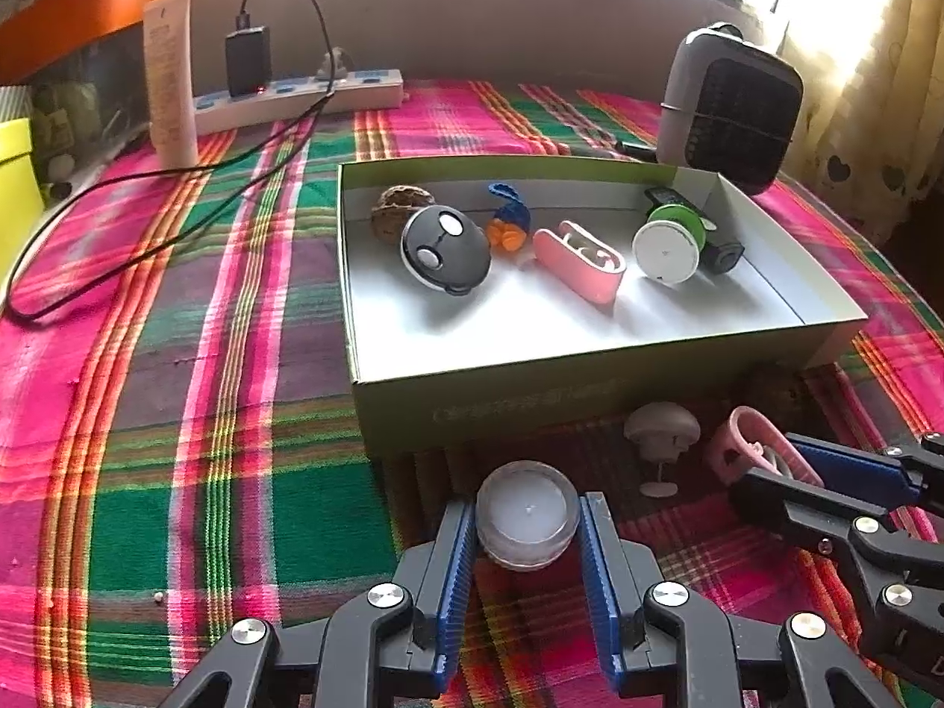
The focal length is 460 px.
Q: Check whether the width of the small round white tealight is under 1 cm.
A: no
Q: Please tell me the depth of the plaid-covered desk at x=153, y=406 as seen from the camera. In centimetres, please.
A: 13 cm
